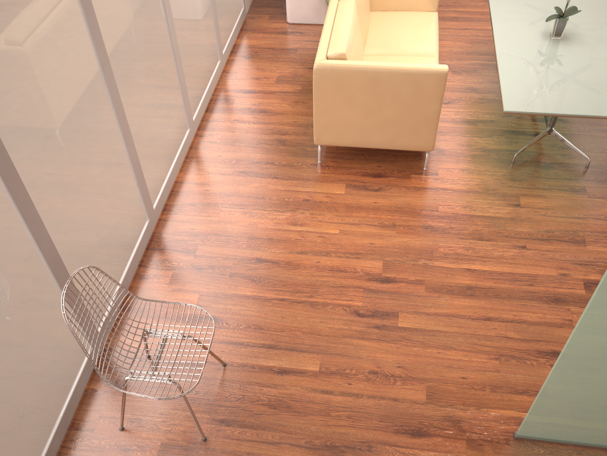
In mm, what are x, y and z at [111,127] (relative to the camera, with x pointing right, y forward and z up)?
(-1058, 3285, 549)

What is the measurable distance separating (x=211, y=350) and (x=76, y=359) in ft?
2.35

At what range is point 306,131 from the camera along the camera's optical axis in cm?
475

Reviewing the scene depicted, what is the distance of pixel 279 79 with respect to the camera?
5305mm

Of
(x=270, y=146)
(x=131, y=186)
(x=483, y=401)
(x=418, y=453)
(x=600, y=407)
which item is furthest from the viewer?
(x=270, y=146)

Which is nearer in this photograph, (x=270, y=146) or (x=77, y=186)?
(x=77, y=186)

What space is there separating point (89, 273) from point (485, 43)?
4279mm

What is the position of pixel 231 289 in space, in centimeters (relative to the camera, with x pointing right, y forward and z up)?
(-45, 360, -38)

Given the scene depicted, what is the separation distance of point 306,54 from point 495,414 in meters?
3.80

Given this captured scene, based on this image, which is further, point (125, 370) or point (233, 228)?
point (233, 228)

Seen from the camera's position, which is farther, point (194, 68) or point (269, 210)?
point (194, 68)

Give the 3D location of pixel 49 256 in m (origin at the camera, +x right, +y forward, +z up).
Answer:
(-1.18, 2.70, -0.13)

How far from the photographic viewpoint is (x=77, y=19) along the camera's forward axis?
288 centimetres

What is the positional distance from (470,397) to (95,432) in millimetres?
1965

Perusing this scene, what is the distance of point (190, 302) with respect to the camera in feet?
11.6

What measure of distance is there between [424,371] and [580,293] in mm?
1131

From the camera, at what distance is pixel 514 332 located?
3314mm

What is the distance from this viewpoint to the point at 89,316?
10.2 ft

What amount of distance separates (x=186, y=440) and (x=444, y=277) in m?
1.82

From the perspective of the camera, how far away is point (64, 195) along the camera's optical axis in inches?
111

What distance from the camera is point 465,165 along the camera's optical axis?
4.39 meters

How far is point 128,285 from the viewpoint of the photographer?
11.8 feet

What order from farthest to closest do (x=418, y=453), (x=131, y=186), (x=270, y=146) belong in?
1. (x=270, y=146)
2. (x=131, y=186)
3. (x=418, y=453)
